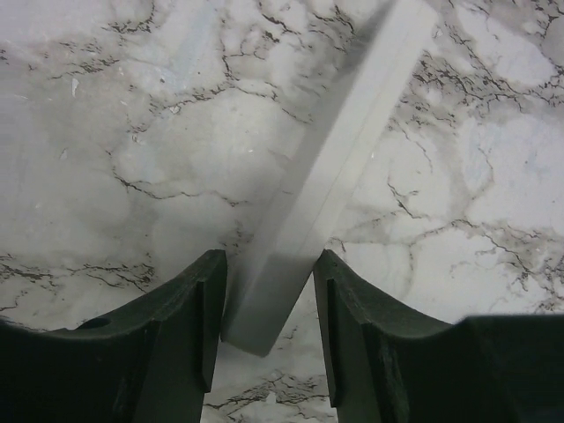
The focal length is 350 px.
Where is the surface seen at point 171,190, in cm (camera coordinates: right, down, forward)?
(-4.7, -0.9, 14.3)

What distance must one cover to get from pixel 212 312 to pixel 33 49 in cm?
11.2

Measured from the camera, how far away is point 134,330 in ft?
0.214

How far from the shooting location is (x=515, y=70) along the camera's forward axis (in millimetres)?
188

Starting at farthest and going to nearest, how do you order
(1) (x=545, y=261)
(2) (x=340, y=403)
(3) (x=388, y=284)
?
(1) (x=545, y=261)
(3) (x=388, y=284)
(2) (x=340, y=403)

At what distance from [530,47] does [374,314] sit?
19.6 cm

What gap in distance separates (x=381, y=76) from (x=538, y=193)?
0.479ft

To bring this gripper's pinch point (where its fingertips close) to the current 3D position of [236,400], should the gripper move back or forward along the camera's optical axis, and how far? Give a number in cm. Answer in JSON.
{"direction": "forward", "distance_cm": 2.0}

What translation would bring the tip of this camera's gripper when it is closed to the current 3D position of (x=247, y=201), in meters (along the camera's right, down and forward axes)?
(-0.010, -0.025, 0.005)

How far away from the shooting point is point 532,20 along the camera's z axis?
0.611 ft

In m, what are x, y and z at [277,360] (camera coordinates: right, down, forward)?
(-0.004, 0.074, 0.172)

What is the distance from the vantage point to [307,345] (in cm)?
17.6

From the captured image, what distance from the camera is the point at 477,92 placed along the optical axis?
18.3cm

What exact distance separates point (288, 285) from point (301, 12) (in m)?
0.115

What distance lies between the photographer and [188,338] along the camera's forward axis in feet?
0.283

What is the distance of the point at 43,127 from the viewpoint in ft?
0.413

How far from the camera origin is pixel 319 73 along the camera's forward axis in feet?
0.507

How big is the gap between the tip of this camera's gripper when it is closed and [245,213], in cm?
2.3

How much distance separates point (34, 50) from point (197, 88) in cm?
5.7

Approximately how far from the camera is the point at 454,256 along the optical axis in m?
0.196

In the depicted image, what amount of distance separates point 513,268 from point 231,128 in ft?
0.627

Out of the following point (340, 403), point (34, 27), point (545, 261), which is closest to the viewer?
point (340, 403)

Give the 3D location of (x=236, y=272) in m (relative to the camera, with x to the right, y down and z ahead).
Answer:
(-0.021, 0.026, 0.152)

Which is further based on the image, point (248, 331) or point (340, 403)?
point (248, 331)

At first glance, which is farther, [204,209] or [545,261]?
[545,261]

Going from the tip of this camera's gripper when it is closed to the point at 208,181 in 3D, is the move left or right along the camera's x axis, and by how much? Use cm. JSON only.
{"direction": "left", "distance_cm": 2.6}
